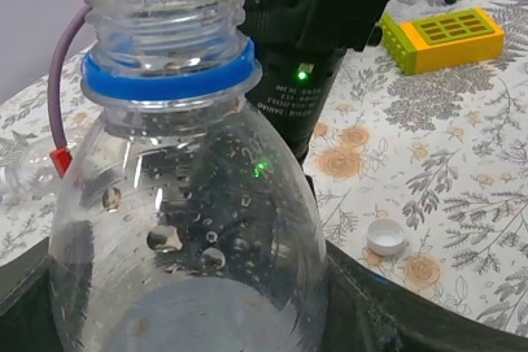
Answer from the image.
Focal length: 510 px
The bottle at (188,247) is fixed in place; which horizontal direction should the white cap at (384,235) be shifted to reach it? -> left
Is the bottle closer to the camera than the white cap at (384,235)? Answer closer if so, farther if not. -> closer
